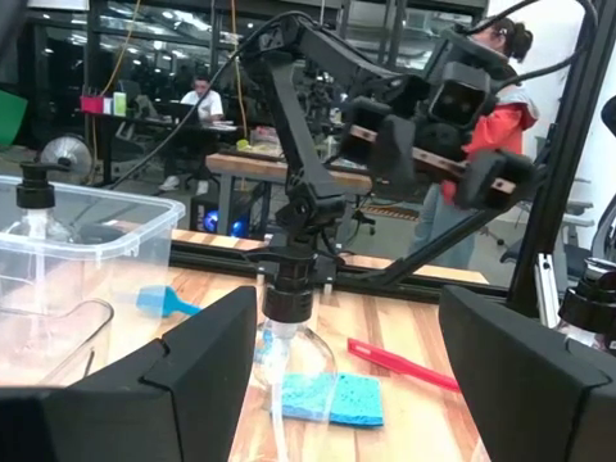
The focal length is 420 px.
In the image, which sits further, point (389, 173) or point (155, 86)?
point (155, 86)

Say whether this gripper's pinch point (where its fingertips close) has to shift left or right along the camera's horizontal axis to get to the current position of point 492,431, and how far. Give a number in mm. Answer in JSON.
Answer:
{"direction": "right", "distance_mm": 25}

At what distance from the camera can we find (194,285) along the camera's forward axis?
23.91 inches

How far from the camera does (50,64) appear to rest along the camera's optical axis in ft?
14.526

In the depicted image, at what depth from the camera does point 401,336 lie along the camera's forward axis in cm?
53.9

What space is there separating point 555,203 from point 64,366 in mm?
620

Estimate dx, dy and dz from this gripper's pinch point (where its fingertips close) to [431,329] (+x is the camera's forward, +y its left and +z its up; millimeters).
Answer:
(460, -159, -116)

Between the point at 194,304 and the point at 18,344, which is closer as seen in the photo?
the point at 18,344

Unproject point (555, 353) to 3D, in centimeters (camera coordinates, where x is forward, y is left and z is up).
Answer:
(6.8, -4.1, -2.0)

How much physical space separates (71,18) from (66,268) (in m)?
5.119

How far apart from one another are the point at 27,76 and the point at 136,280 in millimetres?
5292

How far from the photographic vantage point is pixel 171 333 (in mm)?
77

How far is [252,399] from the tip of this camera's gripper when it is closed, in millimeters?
169

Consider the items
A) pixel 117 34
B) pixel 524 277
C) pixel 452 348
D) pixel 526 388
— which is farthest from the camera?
pixel 117 34

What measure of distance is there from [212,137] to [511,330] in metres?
3.652

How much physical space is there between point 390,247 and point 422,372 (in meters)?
2.794

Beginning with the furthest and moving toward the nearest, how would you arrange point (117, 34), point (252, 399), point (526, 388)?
1. point (117, 34)
2. point (252, 399)
3. point (526, 388)

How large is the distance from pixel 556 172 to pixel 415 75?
0.294 metres

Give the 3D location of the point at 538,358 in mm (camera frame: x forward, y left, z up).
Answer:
(67, -38, -21)

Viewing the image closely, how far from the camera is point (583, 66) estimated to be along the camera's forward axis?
1.766ft

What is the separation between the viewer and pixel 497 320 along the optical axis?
0.082 m

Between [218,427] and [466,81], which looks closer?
[218,427]

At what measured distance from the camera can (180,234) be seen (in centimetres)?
79.7

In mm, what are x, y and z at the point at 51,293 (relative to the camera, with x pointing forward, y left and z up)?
(325, 201, -49)

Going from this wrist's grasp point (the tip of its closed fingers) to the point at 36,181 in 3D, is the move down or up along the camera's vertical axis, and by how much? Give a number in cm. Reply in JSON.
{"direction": "up", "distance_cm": 6.0}

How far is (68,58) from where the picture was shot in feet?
14.403

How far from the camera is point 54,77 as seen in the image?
14.586ft
